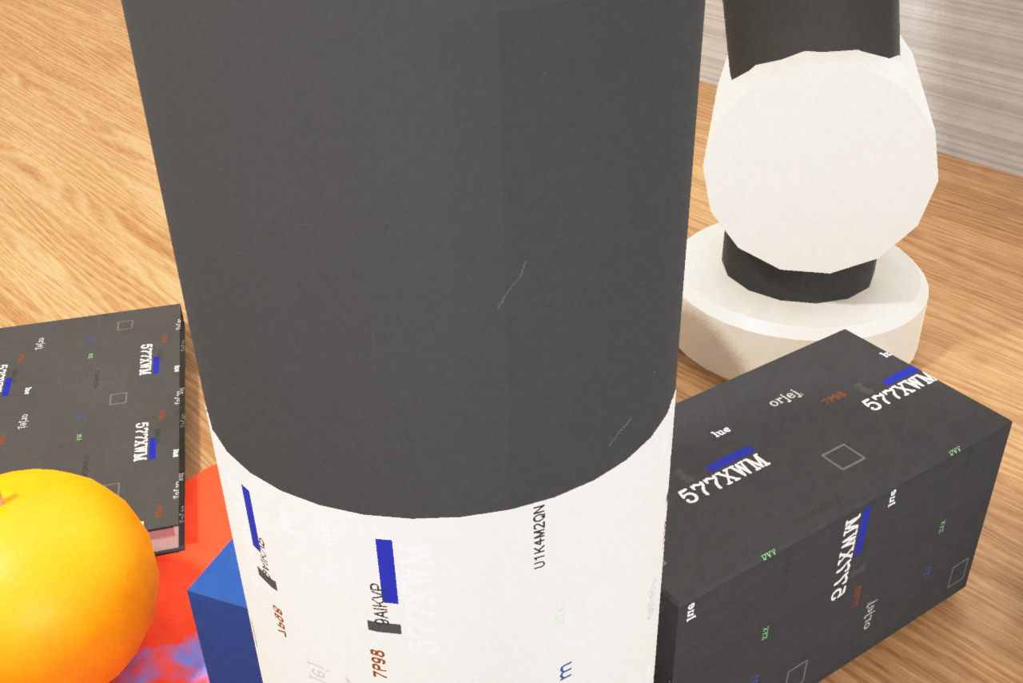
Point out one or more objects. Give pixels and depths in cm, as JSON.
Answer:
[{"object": "box", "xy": [817, 513], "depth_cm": 29.2}]

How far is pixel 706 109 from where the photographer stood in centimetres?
76.0

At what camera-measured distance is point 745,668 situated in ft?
0.98

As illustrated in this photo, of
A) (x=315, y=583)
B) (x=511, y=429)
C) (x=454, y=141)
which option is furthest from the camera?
(x=315, y=583)

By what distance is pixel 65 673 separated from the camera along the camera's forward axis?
299 millimetres

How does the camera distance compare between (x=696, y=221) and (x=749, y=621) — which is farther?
(x=696, y=221)

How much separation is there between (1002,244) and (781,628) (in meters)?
0.36

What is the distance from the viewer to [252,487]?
0.18 m

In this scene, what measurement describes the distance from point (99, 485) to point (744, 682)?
7.90 inches

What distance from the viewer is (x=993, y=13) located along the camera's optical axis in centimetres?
62.9

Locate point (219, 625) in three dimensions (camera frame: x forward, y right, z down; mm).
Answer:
(310, -84, 82)

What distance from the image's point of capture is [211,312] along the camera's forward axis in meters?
0.16

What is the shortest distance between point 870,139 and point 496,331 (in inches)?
11.71

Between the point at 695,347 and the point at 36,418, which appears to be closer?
the point at 36,418

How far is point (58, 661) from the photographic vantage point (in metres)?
0.30

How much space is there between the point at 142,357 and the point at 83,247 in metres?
0.16

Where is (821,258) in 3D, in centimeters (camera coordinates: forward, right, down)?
(43.4, 12.5, -3.3)

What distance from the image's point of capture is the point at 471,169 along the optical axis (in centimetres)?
13.7
